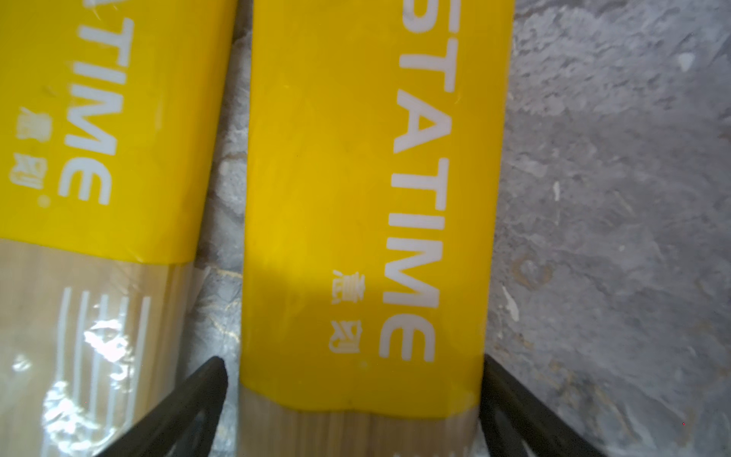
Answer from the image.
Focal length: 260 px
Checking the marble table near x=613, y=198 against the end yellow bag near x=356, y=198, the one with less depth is the end yellow bag.
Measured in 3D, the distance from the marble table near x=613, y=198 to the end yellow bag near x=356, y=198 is 9.5 centimetres.
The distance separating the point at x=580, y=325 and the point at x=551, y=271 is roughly 2.1 centimetres.
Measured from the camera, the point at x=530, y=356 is 9.5 centimetres away.
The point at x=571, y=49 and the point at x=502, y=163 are 4.4 centimetres apart.
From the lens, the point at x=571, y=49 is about 9.1 centimetres away.
